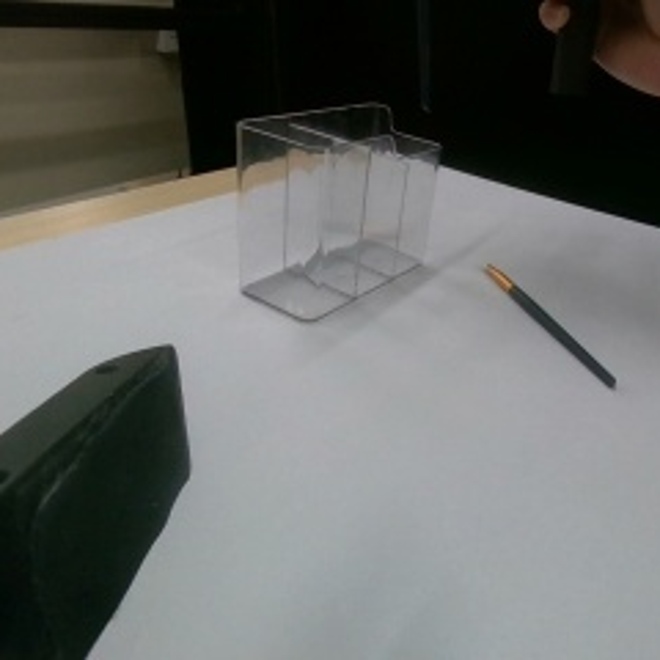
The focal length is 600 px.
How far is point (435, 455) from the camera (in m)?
0.260
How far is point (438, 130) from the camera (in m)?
1.213
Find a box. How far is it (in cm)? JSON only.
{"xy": [339, 207], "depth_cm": 32.1}
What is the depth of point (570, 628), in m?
0.196
